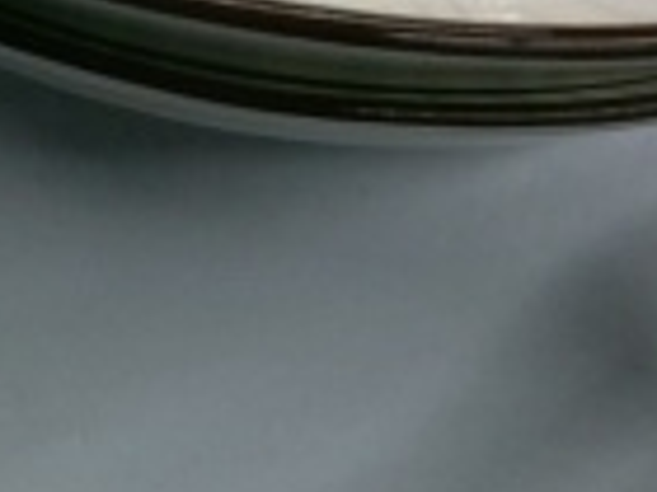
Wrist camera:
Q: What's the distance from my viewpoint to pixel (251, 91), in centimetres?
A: Approx. 7.0 centimetres.
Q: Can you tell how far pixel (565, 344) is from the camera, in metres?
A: Approx. 0.109 metres.
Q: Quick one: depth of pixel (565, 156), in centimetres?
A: Approx. 11.7 centimetres.
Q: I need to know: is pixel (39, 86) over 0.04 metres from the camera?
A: Yes.
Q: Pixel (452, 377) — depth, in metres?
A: Approx. 0.105 metres.
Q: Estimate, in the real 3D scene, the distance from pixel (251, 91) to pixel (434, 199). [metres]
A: Approx. 0.045 metres.
